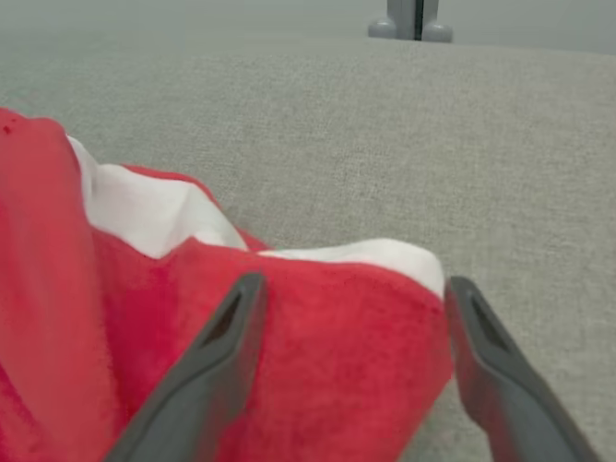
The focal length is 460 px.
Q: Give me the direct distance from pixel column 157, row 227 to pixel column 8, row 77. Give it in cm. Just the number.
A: 25.6
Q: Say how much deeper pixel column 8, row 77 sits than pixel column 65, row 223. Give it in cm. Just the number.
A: 19.7
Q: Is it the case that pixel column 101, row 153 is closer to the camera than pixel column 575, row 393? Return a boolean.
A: false
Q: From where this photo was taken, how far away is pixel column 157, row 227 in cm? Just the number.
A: 17.1
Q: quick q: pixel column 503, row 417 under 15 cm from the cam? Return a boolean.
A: true
